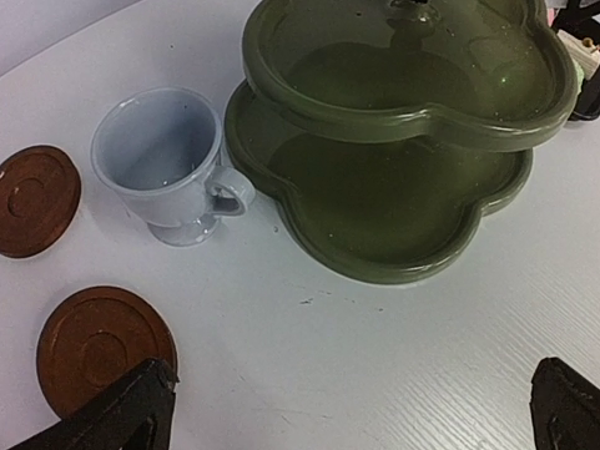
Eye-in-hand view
Taking the cup as the starting point, is the brown coaster at (x=101, y=332) up or down in the frame?
Down.
Would you say my fingertips are to the right of the cup? Return a boolean.
True
From the camera's view, is the gripper positioned to the right of the brown coaster at (x=101, y=332)? Return a boolean.
True
